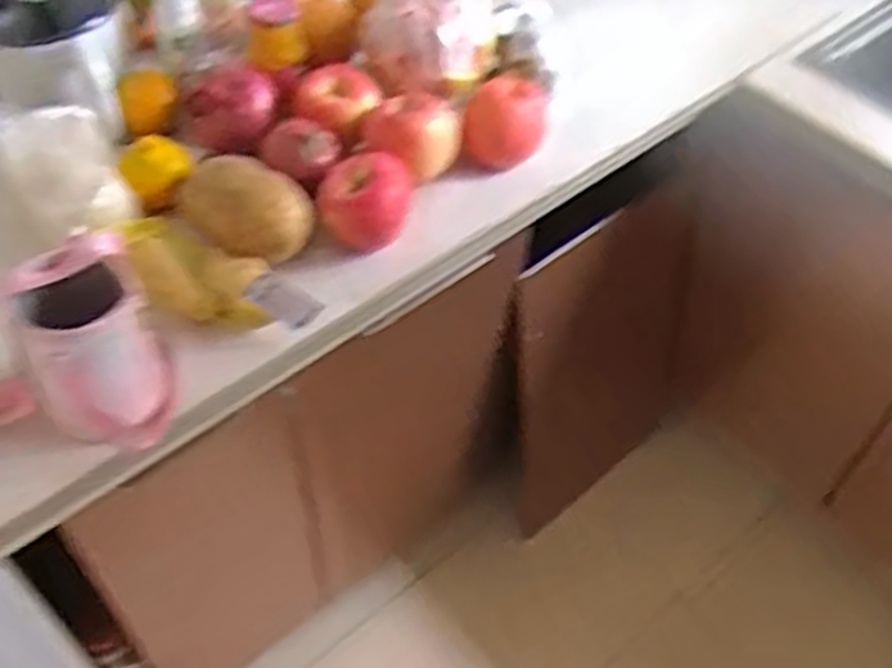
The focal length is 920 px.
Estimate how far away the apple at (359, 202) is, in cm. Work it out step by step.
Edges: (365, 152), (365, 253)
True size: about 9.9 cm
Apparent size = 253 - 152 = 101 px
Distance = focal length * true size / apparent size = 920 * 9.9 / 101 = 90.2 cm
